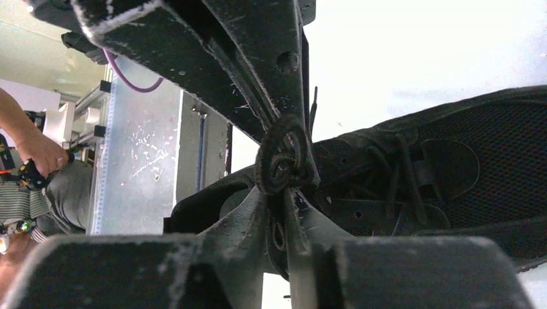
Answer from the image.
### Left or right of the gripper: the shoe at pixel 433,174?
Right, no doubt.

